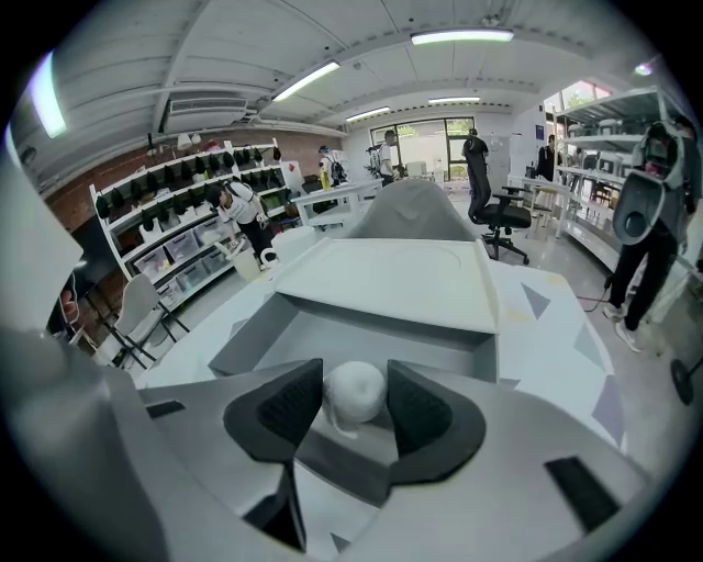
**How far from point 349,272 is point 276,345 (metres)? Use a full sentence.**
Measured point to point, point 276,345 and point 349,272 are 0.142 metres apart.

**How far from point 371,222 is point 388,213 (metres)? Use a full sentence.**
Measured point to point, point 388,213 and point 371,222 are 0.078 metres apart.

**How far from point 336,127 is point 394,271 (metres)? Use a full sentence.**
Measured point to point, point 394,271 and point 336,127 are 6.221 metres apart.

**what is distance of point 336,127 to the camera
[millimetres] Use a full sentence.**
From the lens, point 336,127 is about 4132 millimetres away.

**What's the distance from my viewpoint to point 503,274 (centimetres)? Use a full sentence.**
From the viewpoint of this photo, point 503,274 is 23.5 centimetres away.

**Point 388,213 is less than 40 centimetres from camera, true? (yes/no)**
no

